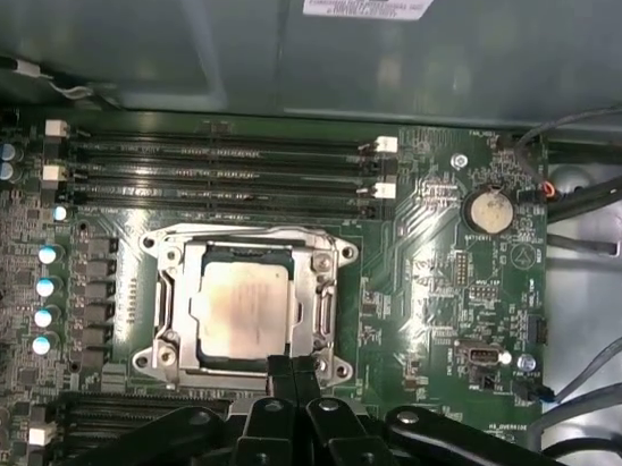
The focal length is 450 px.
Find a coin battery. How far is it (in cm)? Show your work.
Location: (492, 211)
Opposite edges: (475, 191), (501, 232)
Size in the image = sqrt((501 - 475)^2 + (232 - 191)^2) = 49 px
Actual size ≈ 2.2 cm
Distance from the camera = focal length * actual size / size in the image = 450 * 2.2 / 49 = 20.2 cm
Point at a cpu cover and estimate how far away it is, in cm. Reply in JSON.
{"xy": [166, 287], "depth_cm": 20.8}
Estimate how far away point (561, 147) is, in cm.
23.1
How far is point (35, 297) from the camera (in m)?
0.212
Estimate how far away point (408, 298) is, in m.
0.213
